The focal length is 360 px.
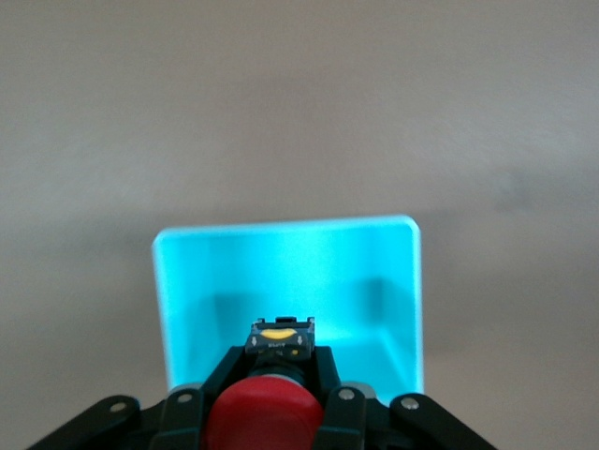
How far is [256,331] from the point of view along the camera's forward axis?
160 millimetres

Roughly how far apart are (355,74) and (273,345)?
7.58 inches

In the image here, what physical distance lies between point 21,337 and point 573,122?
0.44m

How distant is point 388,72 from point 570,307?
0.717 feet

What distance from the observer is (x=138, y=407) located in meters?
0.11

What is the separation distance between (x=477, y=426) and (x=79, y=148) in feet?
1.21

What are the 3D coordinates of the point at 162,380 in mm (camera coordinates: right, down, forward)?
(-110, 119, 284)

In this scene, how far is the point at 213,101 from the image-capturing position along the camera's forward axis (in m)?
0.26

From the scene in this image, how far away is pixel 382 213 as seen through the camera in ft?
0.86

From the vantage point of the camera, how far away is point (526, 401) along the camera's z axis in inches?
10.97

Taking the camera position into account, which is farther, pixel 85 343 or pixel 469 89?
pixel 85 343

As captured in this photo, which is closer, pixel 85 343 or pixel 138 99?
pixel 138 99

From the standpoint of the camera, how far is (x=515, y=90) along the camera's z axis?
0.821ft

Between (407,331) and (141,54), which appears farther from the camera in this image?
(141,54)

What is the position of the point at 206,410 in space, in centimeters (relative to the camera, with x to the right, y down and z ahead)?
(-3.0, 5.6, 11.2)

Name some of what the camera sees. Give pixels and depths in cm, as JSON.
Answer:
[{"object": "red button", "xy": [263, 415], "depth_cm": 11.0}]

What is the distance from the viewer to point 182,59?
0.832 ft

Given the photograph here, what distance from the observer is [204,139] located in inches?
10.23
